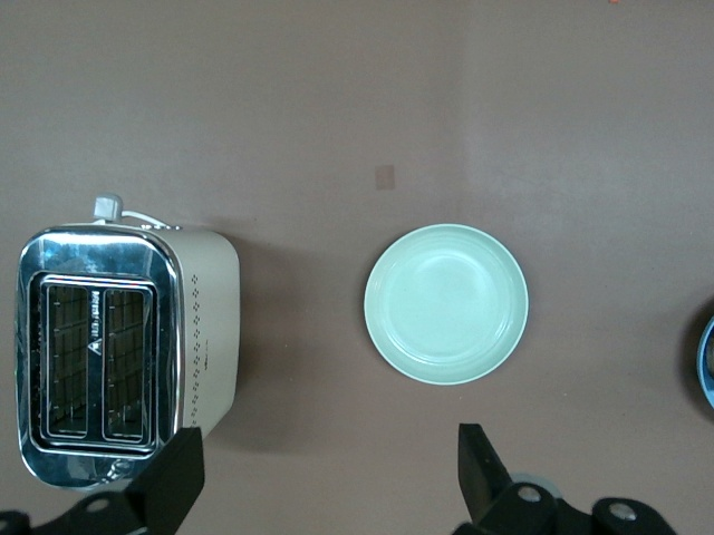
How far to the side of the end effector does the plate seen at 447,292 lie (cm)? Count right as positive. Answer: 12
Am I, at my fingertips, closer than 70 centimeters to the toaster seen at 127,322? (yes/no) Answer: yes
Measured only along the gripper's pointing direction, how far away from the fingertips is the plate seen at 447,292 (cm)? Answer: 38
